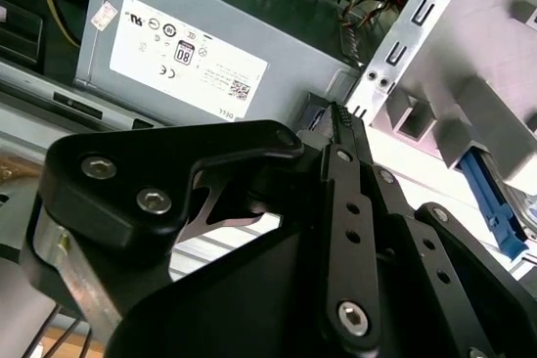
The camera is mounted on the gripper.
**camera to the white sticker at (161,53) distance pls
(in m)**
Roughly 0.204 metres from the viewpoint.

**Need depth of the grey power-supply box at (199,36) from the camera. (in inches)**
It's 7.8 inches away.

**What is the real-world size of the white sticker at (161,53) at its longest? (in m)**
I'd put the white sticker at (161,53) at 0.077 metres.

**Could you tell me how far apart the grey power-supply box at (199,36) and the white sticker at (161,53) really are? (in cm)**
Around 2.3 centimetres, point to point.

